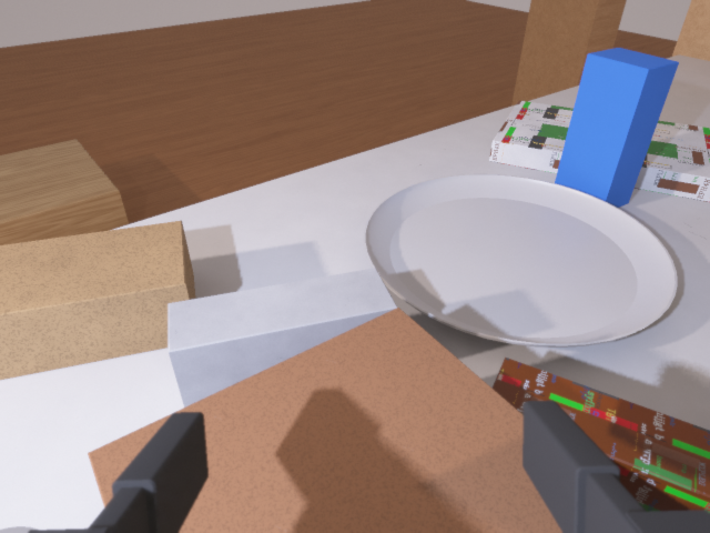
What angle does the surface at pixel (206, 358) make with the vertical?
0 degrees.

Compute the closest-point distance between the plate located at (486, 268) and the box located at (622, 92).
0.9 cm.

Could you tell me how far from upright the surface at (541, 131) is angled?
90 degrees.

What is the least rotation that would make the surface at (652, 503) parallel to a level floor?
90 degrees.

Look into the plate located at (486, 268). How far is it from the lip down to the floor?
1.6 cm.

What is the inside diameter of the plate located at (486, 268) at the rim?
26.3 cm.

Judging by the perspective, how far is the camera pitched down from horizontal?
36 degrees.

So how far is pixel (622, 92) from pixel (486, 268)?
21.1 cm.

